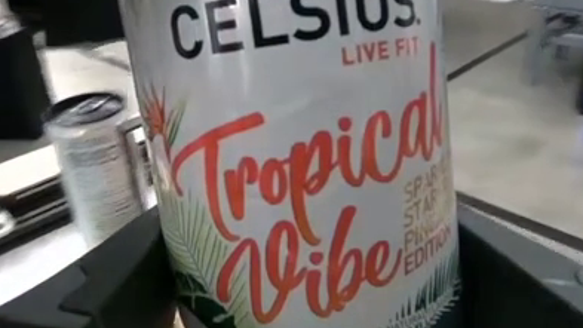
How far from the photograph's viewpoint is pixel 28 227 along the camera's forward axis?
1.465 feet

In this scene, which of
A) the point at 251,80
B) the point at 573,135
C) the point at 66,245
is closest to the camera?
the point at 251,80

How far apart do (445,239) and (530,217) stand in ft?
6.281

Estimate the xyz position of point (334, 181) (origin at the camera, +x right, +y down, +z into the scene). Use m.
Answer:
(0.006, 0.003, 0.073)

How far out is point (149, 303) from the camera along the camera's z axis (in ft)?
0.243

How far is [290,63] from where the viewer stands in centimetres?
6.9

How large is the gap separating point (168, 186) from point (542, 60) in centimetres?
360.8

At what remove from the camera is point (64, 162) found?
1.050ft

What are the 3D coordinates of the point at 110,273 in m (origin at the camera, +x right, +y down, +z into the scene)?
(-0.027, 0.016, 0.071)

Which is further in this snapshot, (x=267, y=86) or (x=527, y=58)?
(x=527, y=58)

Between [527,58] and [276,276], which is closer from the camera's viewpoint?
[276,276]

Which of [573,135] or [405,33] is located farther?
[573,135]

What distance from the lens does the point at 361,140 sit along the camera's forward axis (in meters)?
0.072

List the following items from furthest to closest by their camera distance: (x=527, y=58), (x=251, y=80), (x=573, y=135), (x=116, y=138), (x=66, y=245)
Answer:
(x=527, y=58), (x=573, y=135), (x=66, y=245), (x=116, y=138), (x=251, y=80)

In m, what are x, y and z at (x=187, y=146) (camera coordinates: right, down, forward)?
(-0.016, -0.003, 0.075)

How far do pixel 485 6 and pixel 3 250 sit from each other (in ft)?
15.607

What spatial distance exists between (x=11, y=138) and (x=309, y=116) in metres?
2.622

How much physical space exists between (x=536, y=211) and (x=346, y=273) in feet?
6.445

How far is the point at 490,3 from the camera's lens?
14.865ft

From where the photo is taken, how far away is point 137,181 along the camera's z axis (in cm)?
34.6

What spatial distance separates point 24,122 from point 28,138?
0.295ft

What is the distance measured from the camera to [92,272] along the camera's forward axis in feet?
0.236

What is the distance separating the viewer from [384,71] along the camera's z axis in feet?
0.238
